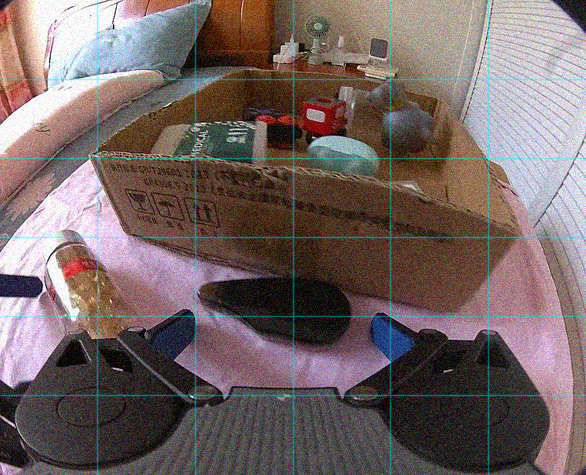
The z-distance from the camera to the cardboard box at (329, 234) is 12.7 cm.
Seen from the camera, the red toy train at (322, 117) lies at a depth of 21.5 cm.
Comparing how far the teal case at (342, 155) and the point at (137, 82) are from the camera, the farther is the point at (137, 82).
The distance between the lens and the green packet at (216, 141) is 17.1 cm.
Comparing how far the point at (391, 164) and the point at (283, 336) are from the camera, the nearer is the point at (283, 336).
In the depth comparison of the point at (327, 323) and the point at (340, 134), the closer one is the point at (327, 323).
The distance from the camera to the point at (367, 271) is 13.8 cm.
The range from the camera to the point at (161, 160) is 12.1 cm.
